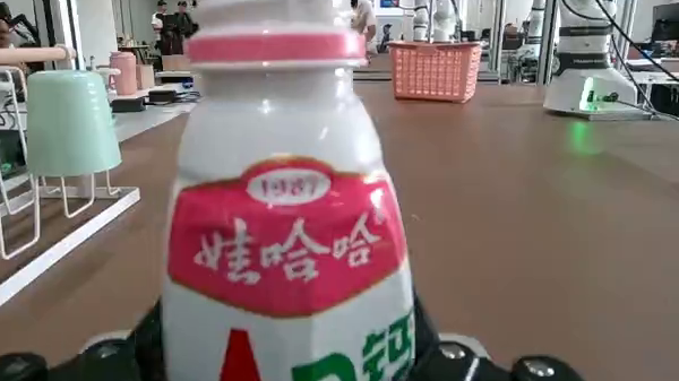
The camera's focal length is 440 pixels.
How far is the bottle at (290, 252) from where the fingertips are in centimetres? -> approx. 8.6 cm
